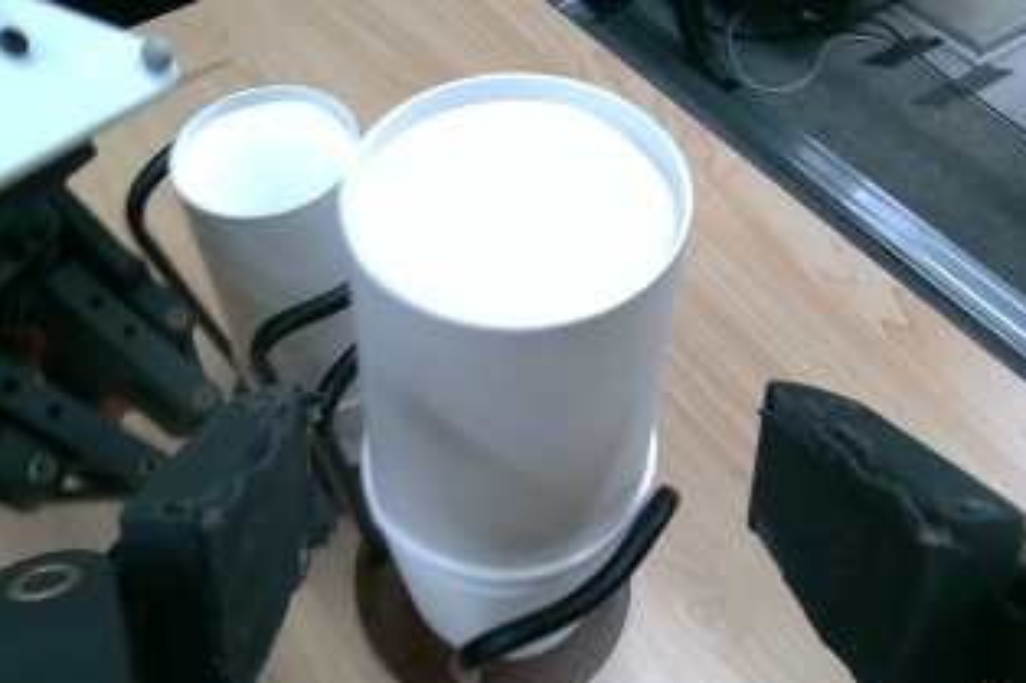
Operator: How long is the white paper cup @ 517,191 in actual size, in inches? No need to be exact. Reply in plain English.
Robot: Roughly 4 inches at its longest.
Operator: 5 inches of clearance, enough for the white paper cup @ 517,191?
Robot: yes
